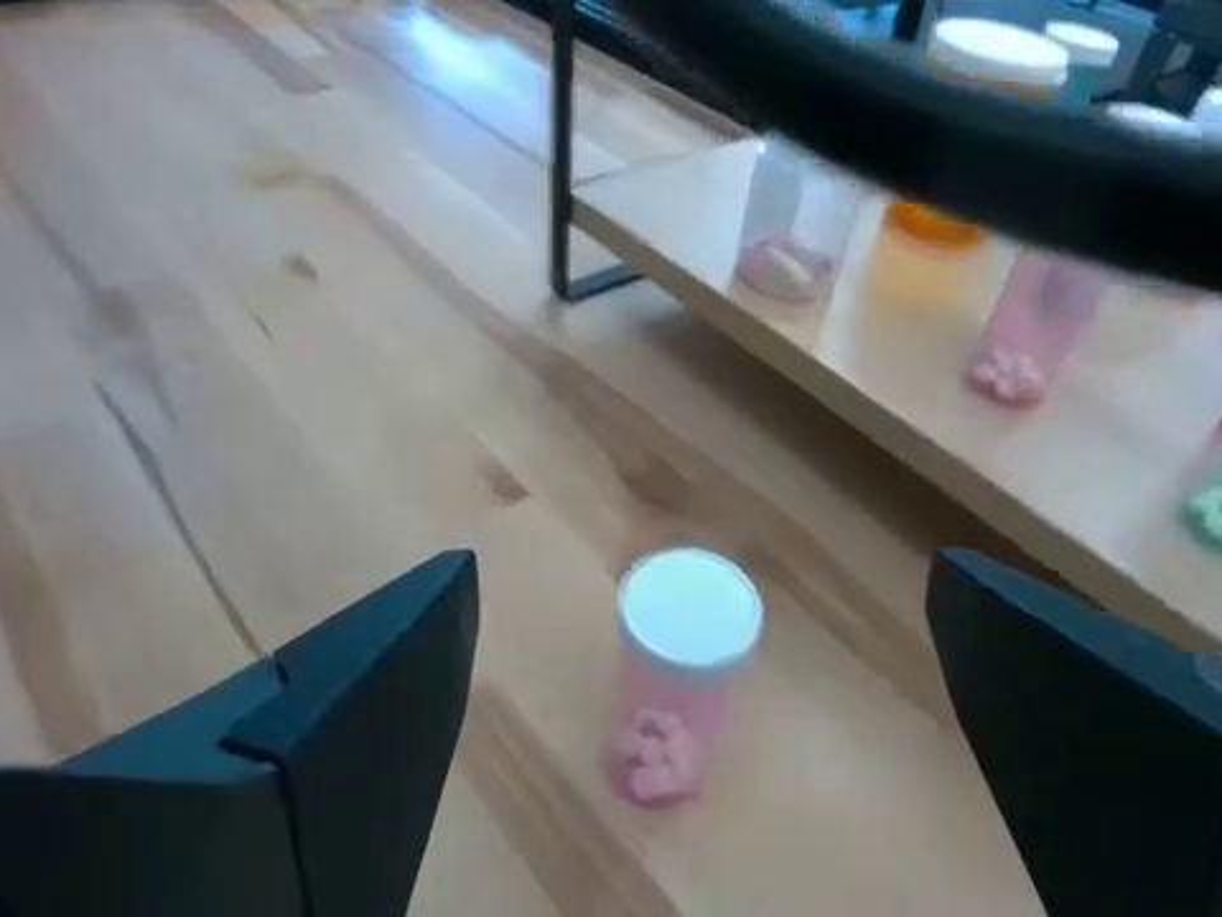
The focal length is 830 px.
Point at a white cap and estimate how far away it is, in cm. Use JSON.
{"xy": [994, 52], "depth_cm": 26.3}
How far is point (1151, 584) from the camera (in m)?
0.193
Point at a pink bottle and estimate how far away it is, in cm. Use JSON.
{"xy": [688, 597], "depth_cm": 15.4}
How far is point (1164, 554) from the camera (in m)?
0.201
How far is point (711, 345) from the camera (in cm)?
32.1
